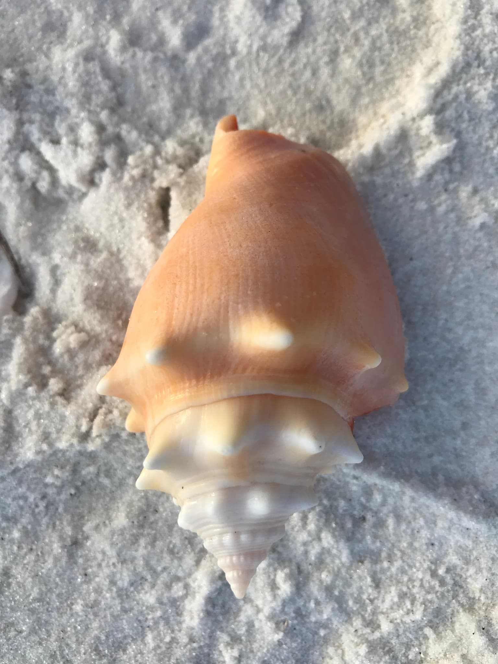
**Let me know the length of the seashell near (260, 344). A rough figure will do.**
0.08 meters

**narrower than 0.08 meters, the seashell near (260, 344)? Yes or no?**
yes

